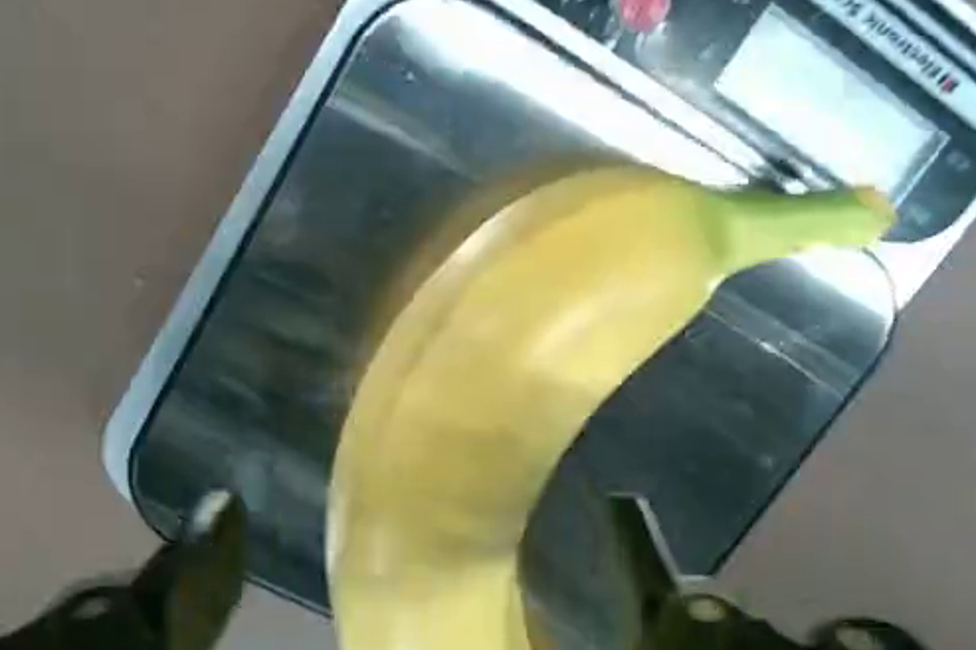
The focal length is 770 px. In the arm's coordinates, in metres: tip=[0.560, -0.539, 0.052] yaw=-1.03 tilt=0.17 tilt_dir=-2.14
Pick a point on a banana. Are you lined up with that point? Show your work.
Banana: pixel (484, 436)
Going straight down, the gripper lands at: (426, 517)
Offset right in the image ≈ 0.011 m
Offset up in the image ≈ 0.019 m
Image right, in the arm's axes = (cos(yaw), sin(yaw)) = (cos(-1.03), sin(-1.03)) = (0.515, -0.857)
Image up, in the arm's axes = (-sin(yaw), cos(yaw)) = (0.857, 0.515)
Move = offset right × image right + offset up × image up = 0.011 × (0.515, -0.857) + 0.019 × (0.857, 0.515) = (0.022, 0.000) m
Goal = tip + move = (0.560, -0.539) + (0.022, 0.000) = (0.582, -0.539) m
Length of the move = √(0.022² + 0.000²) = 0.022 m
Lined up (within 0.02 m)? 0.022 ≥ 0.02, so no
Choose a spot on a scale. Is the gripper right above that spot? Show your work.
Scale: pixel (325, 278)
Going straight down, the gripper lands at: (426, 517)
Offset right in the image ≈ -0.022 m
Offset up in the image ≈ 0.041 m
Image right, in the arm's axes = (cos(yaw), sin(yaw)) = (cos(-1.03), sin(-1.03)) = (0.515, -0.857)
Image up, in the arm's axes = (-sin(yaw), cos(yaw)) = (0.857, 0.515)
Move = offset right × image right + offset up × image up = -0.022 × (0.515, -0.857) + 0.041 × (0.857, 0.515) = (0.024, 0.040) m
Goal = tip + move = (0.560, -0.539) + (0.024, 0.040) = (0.584, -0.499) m
Length of the move = √(0.024² + 0.040²) = 0.047 m
Lined up (within 0.02 m)? 0.047 ≥ 0.02, so no
